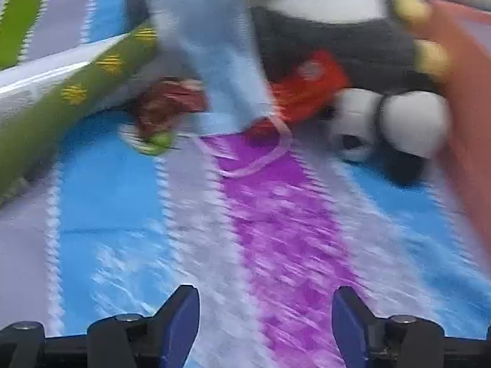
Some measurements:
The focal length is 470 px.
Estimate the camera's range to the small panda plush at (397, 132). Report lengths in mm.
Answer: Approx. 377 mm.
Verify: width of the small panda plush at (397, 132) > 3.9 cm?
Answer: Yes.
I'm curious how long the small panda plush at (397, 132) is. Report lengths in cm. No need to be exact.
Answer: Approx. 10 cm.
